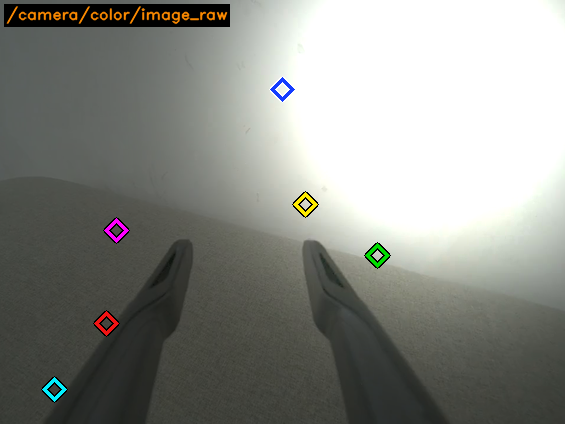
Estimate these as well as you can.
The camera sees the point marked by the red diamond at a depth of 25.1 centimeters.
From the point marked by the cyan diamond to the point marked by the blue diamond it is 46.7 centimeters.
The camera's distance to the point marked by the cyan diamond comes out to 19.7 centimeters.
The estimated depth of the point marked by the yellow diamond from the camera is 55.7 centimeters.
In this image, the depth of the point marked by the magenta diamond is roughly 39.4 centimeters.
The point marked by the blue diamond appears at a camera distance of 47.4 centimeters.
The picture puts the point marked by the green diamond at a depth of 55.8 centimeters.
